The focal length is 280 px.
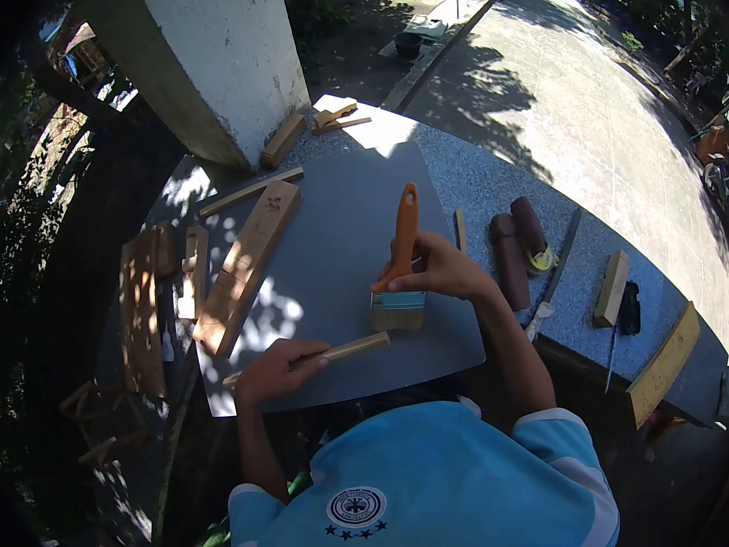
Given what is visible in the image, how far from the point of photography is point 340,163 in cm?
48.6

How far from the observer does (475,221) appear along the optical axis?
0.456 m

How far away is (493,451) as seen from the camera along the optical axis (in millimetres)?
213

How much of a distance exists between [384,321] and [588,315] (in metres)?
0.403

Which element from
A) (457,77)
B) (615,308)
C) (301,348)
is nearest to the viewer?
(301,348)

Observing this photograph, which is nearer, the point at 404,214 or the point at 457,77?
the point at 404,214

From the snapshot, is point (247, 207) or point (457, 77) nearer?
point (247, 207)

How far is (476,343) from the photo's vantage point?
0.385 meters

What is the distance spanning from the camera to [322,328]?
46.2cm

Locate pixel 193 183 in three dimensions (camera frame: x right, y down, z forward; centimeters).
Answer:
(-38.1, -19.9, 51.5)

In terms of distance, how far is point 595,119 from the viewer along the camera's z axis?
1637 mm

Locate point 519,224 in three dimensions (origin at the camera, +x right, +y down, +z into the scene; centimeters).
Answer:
(25.2, -8.1, 40.4)

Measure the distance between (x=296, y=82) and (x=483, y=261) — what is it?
49.0 cm

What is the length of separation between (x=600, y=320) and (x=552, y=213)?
0.767 ft

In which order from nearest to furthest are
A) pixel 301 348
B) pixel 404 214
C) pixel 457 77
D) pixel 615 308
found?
pixel 404 214 < pixel 301 348 < pixel 615 308 < pixel 457 77

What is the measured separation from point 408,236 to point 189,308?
0.359m

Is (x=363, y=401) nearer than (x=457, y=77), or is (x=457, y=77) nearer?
(x=363, y=401)

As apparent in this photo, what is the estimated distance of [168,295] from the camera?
1.502ft

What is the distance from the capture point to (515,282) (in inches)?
15.33

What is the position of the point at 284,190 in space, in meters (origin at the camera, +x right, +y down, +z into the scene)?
(-0.130, -0.134, 0.427)

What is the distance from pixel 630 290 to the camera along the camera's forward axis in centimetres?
39.0

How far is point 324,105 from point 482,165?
35.8cm

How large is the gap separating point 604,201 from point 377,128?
1.992 m
